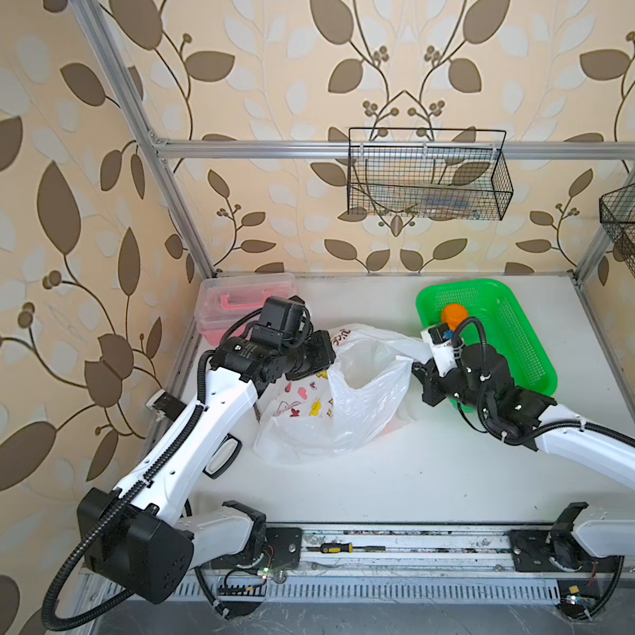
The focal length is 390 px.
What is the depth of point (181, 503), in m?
0.429
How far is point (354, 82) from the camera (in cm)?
84.3
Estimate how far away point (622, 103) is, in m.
0.874
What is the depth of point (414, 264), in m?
1.248
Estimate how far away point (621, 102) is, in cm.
87.3
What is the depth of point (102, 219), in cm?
79.9
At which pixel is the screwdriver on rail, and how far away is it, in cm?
(329, 548), 74.5 cm
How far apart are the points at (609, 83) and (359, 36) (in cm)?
54.5
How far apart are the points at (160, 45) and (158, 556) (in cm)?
91.8
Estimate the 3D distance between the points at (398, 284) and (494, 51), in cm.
63.9
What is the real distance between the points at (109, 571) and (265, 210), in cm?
88.7
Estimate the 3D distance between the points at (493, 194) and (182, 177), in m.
0.801
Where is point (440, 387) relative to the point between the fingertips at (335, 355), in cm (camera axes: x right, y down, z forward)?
19.6, 4.8, -7.8
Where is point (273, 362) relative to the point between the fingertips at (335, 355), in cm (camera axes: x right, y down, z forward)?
-6.5, -1.6, -24.1
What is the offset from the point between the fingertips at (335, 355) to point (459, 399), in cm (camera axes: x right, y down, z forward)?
22.6, 6.5, -10.6
